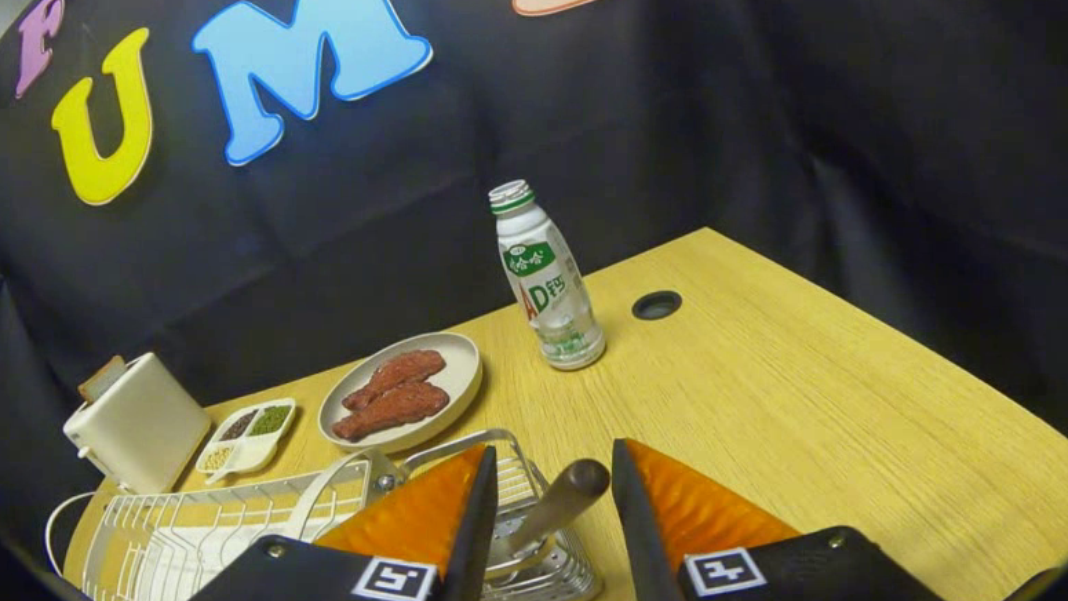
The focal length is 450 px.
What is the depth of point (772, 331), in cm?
35.0
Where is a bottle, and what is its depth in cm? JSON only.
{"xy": [542, 270], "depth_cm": 36.4}
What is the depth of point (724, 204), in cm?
64.4
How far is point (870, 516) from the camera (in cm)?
15.3
